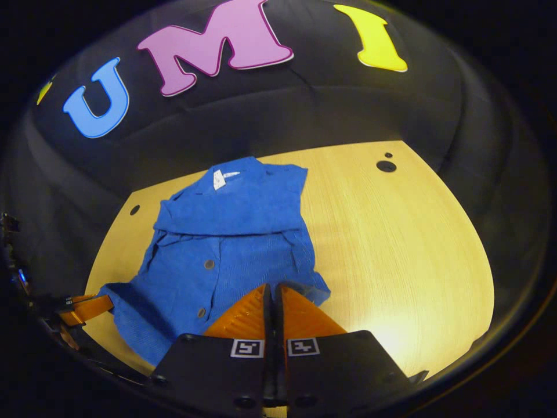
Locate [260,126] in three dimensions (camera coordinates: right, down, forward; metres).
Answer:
(-0.047, -0.265, 0.476)

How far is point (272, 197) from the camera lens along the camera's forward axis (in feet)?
1.332

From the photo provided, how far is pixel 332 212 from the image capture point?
357 mm

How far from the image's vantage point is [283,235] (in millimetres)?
325

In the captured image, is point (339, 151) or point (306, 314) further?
point (339, 151)

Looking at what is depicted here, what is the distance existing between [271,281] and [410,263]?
232mm

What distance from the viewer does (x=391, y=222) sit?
0.306m

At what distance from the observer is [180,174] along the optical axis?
616 millimetres

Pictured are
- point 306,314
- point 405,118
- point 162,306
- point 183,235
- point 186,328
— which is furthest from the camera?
point 405,118

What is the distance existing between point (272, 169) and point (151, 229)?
40.1cm

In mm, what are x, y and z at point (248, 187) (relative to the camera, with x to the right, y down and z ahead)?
(-74, -60, 456)

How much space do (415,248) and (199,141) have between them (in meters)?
0.625

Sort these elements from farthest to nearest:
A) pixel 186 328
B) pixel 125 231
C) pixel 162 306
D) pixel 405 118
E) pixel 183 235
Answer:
pixel 125 231
pixel 405 118
pixel 183 235
pixel 162 306
pixel 186 328

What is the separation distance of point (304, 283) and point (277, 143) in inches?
17.60

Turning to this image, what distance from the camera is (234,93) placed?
1.242ft

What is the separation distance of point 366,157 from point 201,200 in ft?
1.548

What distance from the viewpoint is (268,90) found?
0.380 meters

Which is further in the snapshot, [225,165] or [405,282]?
[225,165]

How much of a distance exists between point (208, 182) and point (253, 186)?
15.9cm

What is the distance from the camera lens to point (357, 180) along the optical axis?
40.9 cm

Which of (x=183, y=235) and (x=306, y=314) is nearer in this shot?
(x=306, y=314)

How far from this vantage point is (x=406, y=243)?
26.7 centimetres

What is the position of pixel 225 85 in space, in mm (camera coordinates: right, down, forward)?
(-128, -355, 354)
